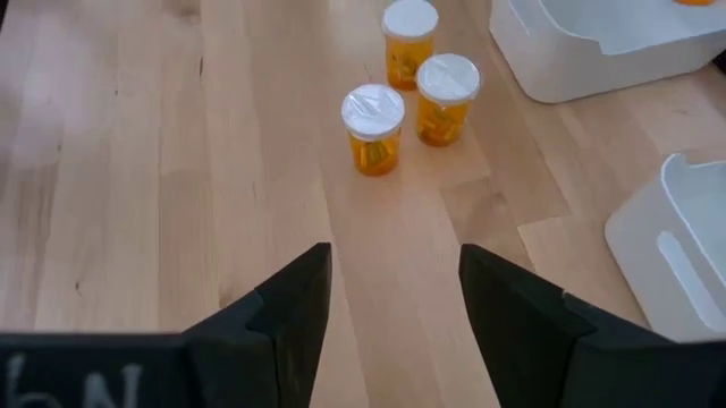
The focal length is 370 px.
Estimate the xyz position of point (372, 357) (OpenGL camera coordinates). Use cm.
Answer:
(0.6, -10.4, -24.8)

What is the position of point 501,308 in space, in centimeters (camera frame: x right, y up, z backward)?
(3.1, -2.3, -8.2)

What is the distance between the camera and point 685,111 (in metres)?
0.319

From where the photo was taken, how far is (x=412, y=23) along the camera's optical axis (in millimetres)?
293

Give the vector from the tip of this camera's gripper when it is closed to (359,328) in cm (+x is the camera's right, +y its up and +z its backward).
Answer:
(-1.4, -6.8, -14.8)

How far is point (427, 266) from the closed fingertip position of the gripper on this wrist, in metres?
0.171

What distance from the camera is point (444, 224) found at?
28.7cm

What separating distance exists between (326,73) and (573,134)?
0.233 meters

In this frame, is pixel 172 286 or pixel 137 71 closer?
pixel 172 286

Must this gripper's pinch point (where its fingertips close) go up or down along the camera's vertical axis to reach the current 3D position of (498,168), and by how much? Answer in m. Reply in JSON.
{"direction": "up", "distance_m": 0.048}

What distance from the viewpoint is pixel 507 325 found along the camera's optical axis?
0.262 ft

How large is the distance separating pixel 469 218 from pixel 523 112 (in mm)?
119

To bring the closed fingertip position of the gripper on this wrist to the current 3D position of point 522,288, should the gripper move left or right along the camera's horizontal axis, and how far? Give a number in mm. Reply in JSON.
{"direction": "right", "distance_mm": 23}

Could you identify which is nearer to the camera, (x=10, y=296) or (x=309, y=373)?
(x=309, y=373)

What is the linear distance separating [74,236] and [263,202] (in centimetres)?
15.7

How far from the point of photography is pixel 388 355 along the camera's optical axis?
24.8cm

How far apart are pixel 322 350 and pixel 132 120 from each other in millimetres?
279

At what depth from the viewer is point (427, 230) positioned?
0.286 meters

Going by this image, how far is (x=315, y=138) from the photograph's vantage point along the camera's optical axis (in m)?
0.328

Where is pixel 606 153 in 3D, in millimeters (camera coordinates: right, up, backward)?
(203, 43, -306)

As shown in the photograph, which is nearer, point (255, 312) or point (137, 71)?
point (255, 312)

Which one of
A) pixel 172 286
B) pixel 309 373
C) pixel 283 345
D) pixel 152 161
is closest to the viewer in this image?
pixel 283 345

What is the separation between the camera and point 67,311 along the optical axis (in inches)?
10.65

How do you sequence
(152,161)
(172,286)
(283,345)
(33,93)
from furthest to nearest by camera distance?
(33,93) > (152,161) > (172,286) > (283,345)

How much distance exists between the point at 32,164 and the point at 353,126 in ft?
0.994

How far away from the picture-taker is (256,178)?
31.3cm

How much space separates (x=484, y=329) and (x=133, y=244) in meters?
0.294
